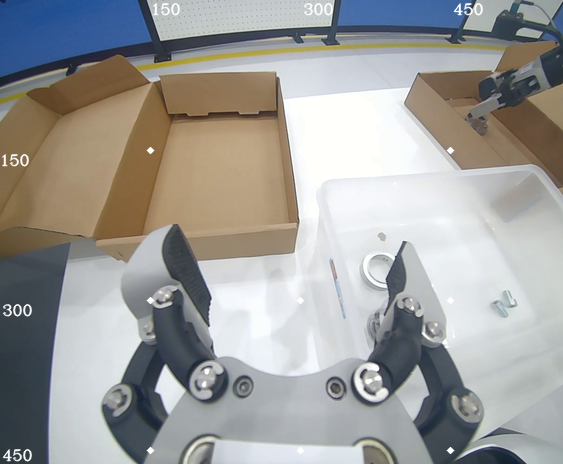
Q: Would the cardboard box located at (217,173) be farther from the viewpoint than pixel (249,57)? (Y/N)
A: N
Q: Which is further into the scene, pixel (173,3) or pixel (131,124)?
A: pixel (173,3)
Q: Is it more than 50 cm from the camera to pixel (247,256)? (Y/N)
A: N
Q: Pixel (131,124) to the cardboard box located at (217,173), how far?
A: 13.9 cm
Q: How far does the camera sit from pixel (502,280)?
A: 28.1 cm
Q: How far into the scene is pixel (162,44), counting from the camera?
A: 132.2 cm
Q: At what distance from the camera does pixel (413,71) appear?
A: 146.1 cm
